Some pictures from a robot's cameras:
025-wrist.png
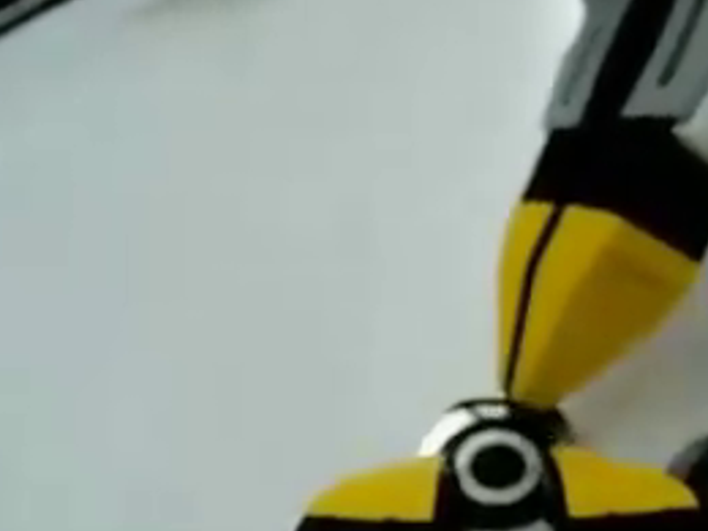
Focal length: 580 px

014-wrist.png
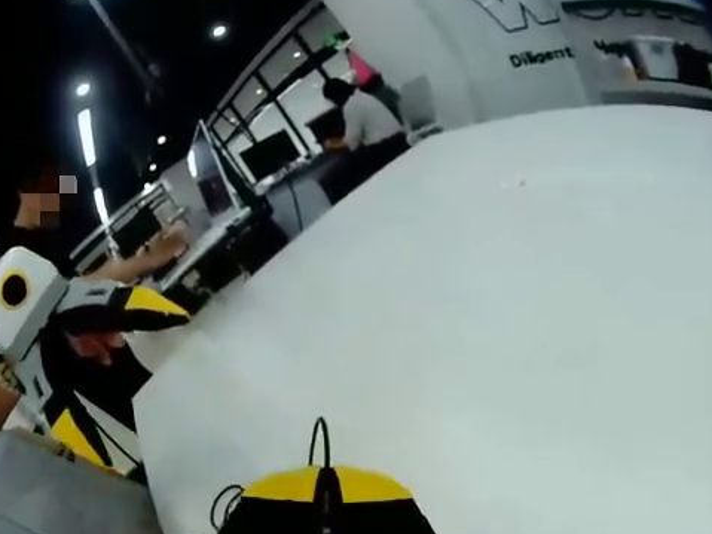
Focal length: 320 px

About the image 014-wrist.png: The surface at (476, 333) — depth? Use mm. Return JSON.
{"result_mm": 226}
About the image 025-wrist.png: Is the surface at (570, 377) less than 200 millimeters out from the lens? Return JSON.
{"result": true}
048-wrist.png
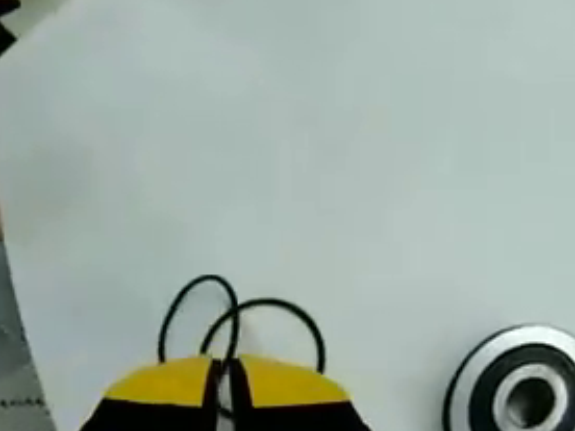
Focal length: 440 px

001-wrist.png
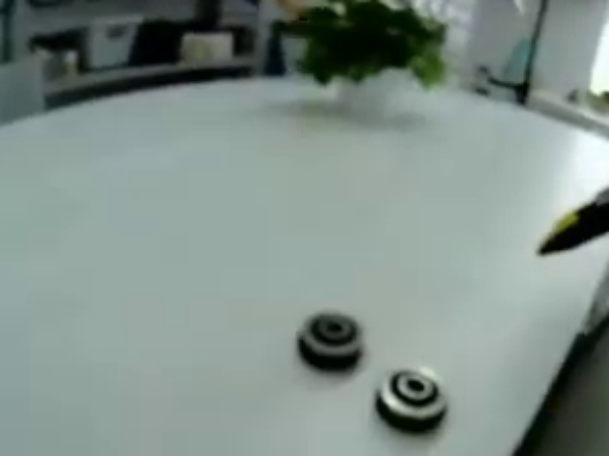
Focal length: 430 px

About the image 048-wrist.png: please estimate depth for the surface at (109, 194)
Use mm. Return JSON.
{"result_mm": 205}
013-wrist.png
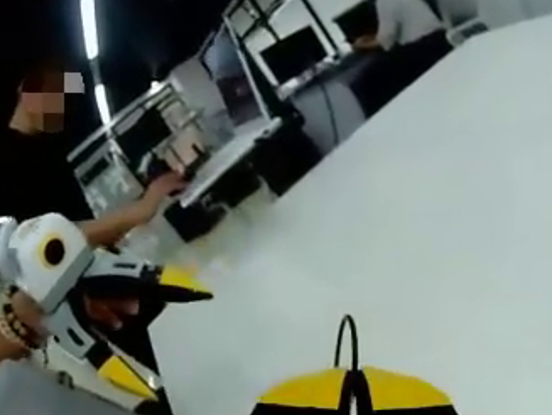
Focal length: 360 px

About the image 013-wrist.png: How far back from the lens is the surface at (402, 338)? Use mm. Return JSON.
{"result_mm": 239}
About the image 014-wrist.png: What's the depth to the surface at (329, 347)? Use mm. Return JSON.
{"result_mm": 302}
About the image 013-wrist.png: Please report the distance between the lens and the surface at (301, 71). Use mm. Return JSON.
{"result_mm": 2740}
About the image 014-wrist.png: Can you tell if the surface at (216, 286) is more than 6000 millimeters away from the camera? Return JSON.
{"result": false}
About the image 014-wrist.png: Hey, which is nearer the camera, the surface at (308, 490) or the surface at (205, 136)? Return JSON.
{"result": "surface at (308, 490)"}
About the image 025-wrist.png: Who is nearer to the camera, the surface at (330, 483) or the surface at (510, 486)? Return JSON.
{"result": "surface at (510, 486)"}
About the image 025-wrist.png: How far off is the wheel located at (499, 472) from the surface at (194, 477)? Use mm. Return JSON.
{"result_mm": 91}
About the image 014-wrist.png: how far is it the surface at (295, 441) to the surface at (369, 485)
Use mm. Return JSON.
{"result_mm": 165}
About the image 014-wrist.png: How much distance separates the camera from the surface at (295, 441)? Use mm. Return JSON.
{"result_mm": 215}
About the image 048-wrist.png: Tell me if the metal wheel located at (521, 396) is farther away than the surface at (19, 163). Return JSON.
{"result": false}
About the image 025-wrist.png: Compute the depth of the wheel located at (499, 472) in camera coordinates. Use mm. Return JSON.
{"result_mm": 123}
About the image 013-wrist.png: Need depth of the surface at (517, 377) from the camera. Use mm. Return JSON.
{"result_mm": 152}
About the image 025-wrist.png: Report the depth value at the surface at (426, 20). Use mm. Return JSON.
{"result_mm": 424}
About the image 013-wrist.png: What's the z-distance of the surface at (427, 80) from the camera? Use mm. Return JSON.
{"result_mm": 773}
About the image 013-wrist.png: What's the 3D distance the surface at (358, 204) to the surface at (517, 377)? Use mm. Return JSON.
{"result_mm": 326}
